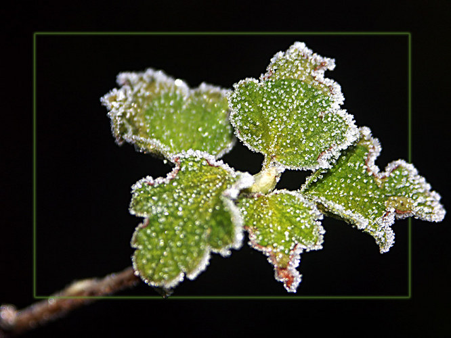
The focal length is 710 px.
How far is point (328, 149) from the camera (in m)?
0.12
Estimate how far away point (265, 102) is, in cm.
12.3
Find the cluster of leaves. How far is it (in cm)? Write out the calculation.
Pixel: (248, 199)
Edge pixels: (118, 142), (437, 194)
Size in the image = √((437 - 118)² + (194 - 142)²) = 323 px
Physical size ≈ 5.6 cm
Distance = focal length · physical size / size in the image = 710 · 5.6 / 323 = 12.3 cm
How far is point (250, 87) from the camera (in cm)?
12.3
